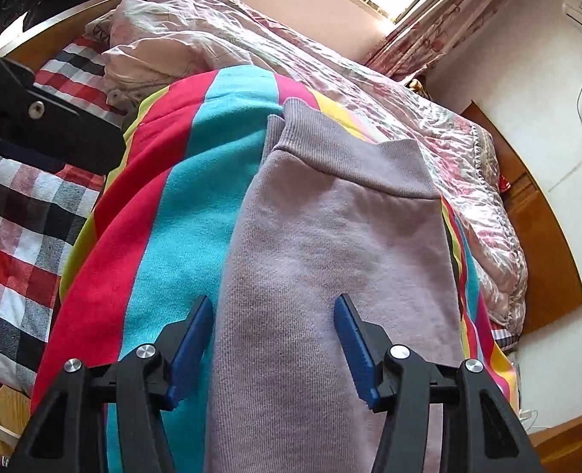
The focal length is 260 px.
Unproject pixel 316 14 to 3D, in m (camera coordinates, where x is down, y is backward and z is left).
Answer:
(-1.482, -1.288, -0.200)

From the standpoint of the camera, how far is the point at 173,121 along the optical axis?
0.561 feet

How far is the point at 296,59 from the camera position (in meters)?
0.76

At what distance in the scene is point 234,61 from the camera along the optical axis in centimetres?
38.8

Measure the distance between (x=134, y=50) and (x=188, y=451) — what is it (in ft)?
1.75

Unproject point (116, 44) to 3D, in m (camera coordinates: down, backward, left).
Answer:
(-0.384, -0.327, 0.337)

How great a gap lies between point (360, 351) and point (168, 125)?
189mm

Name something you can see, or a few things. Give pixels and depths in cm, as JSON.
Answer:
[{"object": "crumpled quilt", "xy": [316, 61], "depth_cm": 87.6}, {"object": "pants", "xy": [328, 279], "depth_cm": 12.9}]

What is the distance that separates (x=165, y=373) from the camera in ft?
0.21

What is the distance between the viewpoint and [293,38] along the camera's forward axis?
2.945ft

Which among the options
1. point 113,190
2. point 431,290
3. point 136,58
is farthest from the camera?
point 136,58

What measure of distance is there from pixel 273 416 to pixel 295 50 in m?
1.09

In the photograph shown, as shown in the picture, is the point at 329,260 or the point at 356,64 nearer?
the point at 329,260

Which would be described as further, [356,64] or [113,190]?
[356,64]

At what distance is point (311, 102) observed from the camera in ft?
0.80

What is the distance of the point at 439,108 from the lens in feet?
4.03

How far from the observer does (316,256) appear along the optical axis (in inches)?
5.23

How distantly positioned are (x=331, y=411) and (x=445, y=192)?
1077 millimetres
